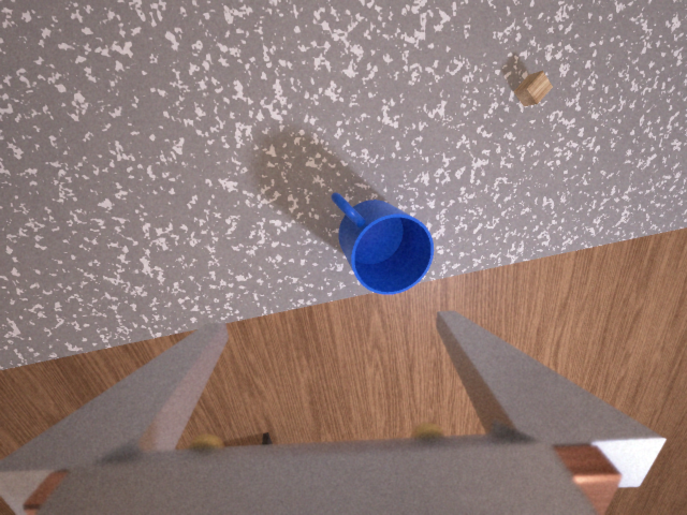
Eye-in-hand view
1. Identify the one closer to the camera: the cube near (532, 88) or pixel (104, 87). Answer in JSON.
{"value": "pixel (104, 87)"}
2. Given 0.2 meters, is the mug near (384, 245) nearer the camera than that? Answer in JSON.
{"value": false}
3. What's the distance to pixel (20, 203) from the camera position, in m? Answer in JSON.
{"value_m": 0.282}
